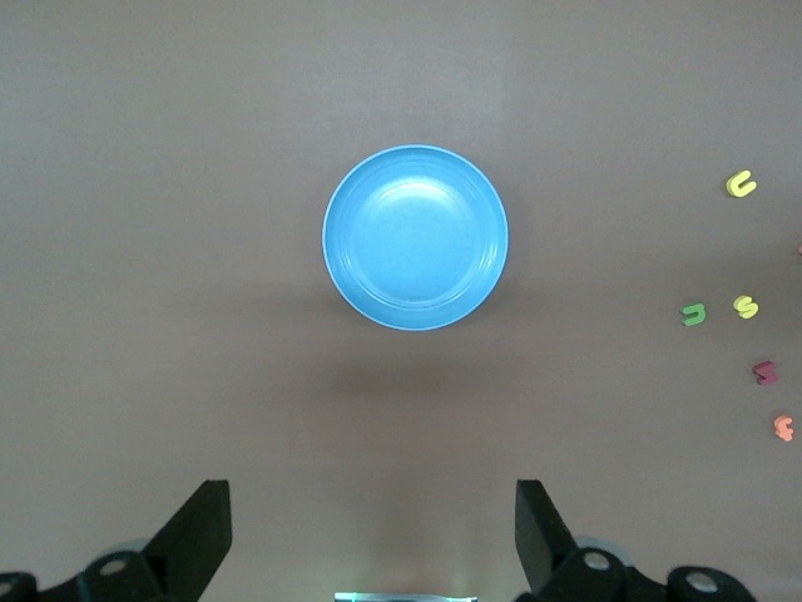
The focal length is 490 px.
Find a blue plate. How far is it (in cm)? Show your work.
Position in the image: (416, 220)
Endpoints: (414, 146), (414, 330)
Size in pixels = 330 - 146 = 184 px
Physical size: about 19.5 cm
Depth = focal length * physical size / size in pixels = 490 * 19.5 / 184 = 51.9 cm
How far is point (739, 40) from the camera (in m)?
0.490
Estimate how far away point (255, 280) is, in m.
0.549
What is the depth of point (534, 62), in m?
0.495
